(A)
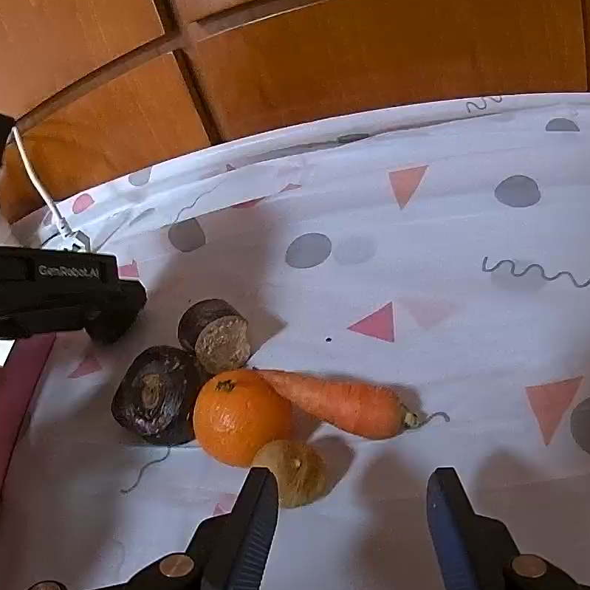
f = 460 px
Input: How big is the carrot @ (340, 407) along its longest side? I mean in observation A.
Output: 0.056 m
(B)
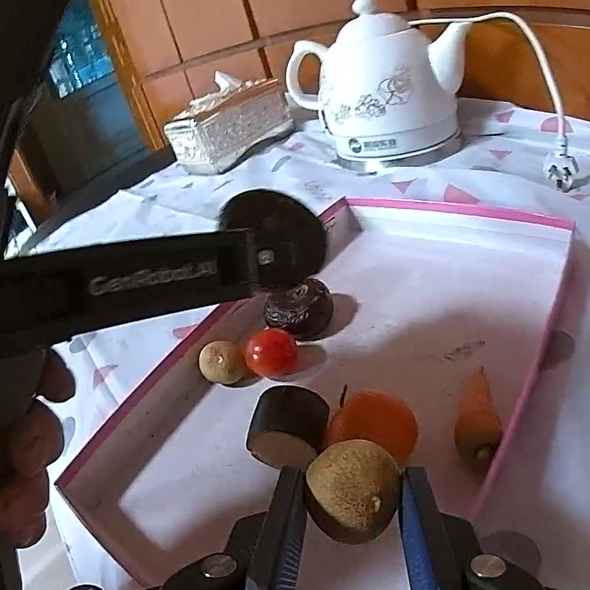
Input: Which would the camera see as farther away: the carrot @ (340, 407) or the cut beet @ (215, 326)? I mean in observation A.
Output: The cut beet
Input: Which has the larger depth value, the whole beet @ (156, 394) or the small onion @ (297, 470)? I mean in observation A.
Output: The whole beet
